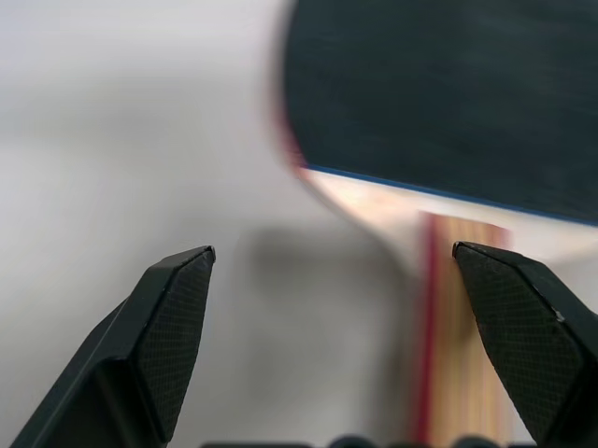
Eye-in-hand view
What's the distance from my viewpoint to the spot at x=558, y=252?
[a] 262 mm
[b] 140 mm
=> [b] 140 mm
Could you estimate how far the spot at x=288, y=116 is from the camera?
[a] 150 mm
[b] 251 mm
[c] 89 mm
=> [a] 150 mm
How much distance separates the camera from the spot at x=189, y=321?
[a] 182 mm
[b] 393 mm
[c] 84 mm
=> [c] 84 mm
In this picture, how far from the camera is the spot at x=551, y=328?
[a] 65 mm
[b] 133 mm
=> [a] 65 mm
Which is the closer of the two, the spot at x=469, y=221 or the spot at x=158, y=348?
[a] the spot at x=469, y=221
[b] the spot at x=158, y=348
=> [b] the spot at x=158, y=348
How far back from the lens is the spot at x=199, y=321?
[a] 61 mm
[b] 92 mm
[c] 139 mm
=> [b] 92 mm
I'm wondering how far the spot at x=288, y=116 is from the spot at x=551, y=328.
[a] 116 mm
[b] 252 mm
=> [a] 116 mm
